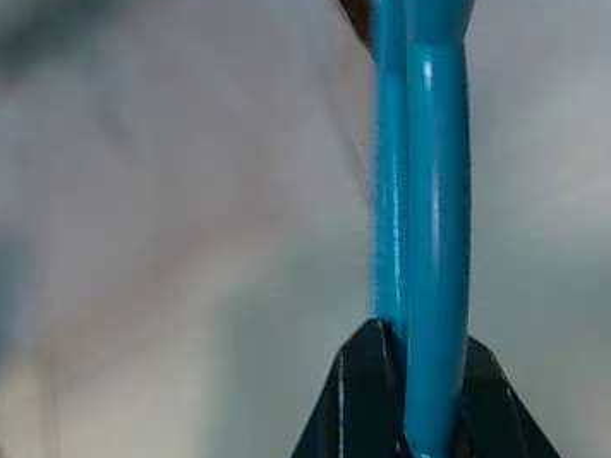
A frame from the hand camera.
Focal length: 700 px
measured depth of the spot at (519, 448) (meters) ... 0.07
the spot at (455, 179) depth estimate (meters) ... 0.07
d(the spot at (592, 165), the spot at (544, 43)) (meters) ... 0.18
